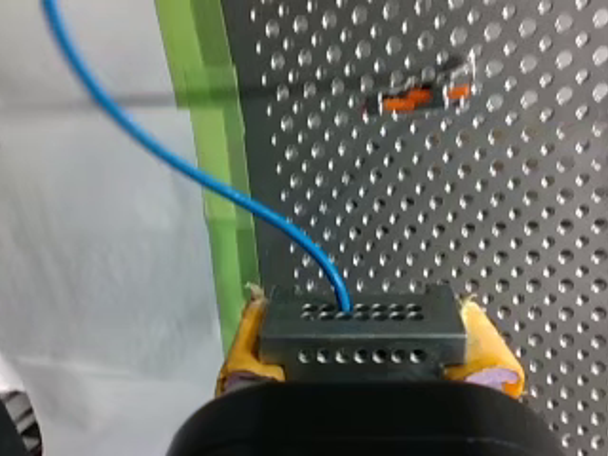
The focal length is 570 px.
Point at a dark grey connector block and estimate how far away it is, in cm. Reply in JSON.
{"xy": [363, 329], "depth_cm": 11.1}
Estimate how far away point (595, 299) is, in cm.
37.7
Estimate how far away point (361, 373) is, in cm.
11.2
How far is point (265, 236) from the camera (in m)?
0.432
